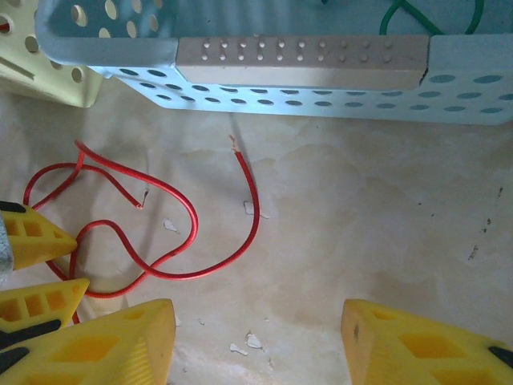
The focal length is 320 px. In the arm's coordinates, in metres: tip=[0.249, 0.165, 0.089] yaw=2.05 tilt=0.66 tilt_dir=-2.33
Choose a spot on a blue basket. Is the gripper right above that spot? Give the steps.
Blue basket: pixel (321, 100)
Where the gripper would land: (294, 285)
Gap right in the picture: about 0.020 m
Gap up in the picture: about 0.088 m
Picture right, in the arm's axes = (cos(yaw), sin(yaw)) = (cos(2.05), sin(2.05)) = (-0.461, 0.887)
Picture up, in the arm's axes = (-sin(yaw), cos(yaw)) = (-0.887, -0.461)
Move = gap right * picture right + gap up * picture up = 0.020 * (-0.461, 0.887) + 0.088 * (-0.887, -0.461) = (-0.087, -0.023) m
New position = tip + move = (0.249, 0.165) + (-0.087, -0.023) = (0.162, 0.142) m
Length of the move = sqrt((-0.087)^2 + (-0.023)^2) = 0.090 m
Lined up (within 0.02 m)? 0.090 >= 0.02, so no
